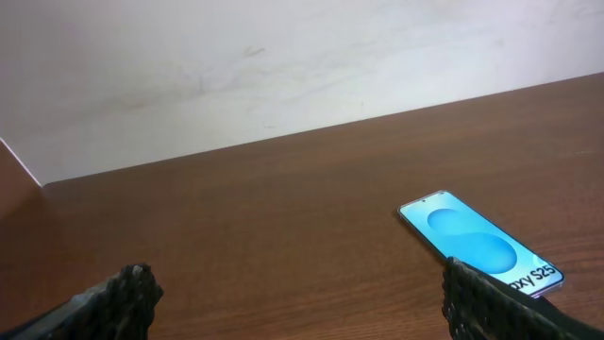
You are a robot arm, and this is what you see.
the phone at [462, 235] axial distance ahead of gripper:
7.0 inches
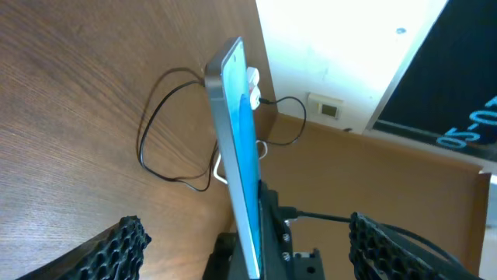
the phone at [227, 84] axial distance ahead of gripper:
1.3 inches
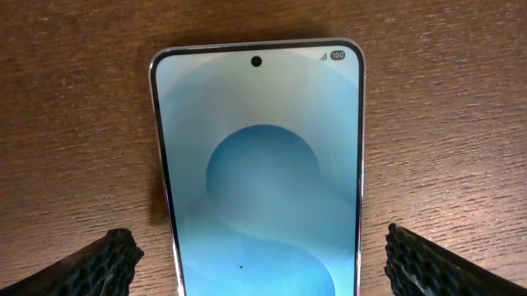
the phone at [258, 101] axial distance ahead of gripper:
0.6 inches
